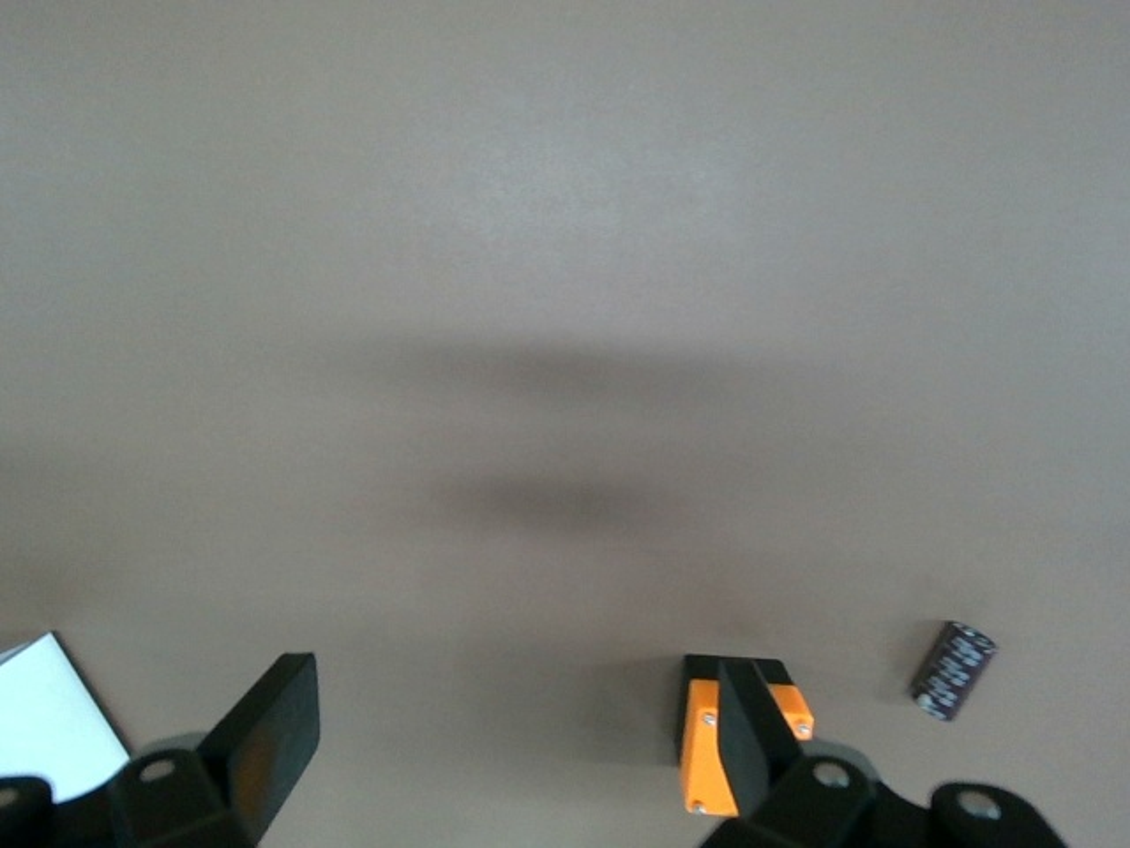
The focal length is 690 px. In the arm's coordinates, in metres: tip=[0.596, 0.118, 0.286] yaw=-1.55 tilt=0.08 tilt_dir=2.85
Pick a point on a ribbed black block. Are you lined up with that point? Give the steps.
Ribbed black block: pixel (950, 668)
Spot straight below the gripper: (559, 432)
Gap right in the picture: about 0.263 m
Gap up in the picture: about -0.161 m
Picture right, in the arm's axes = (cos(yaw), sin(yaw)) = (cos(-1.55), sin(-1.55)) = (0.021, -1.000)
Picture up, in the arm's axes = (-sin(yaw), cos(yaw)) = (1.000, 0.021)
Move = gap right * picture right + gap up * picture up = 0.263 * (0.021, -1.000) + (-0.161) * (1.000, 0.021) = (-0.155, -0.266) m
Target = tip + move = (0.596, 0.118) + (-0.155, -0.266) = (0.441, -0.148) m
Distance to move = sqrt((-0.155)^2 + (-0.266)^2) = 0.308 m
Lined up (within 0.02 m)? 0.308 >= 0.02, so no
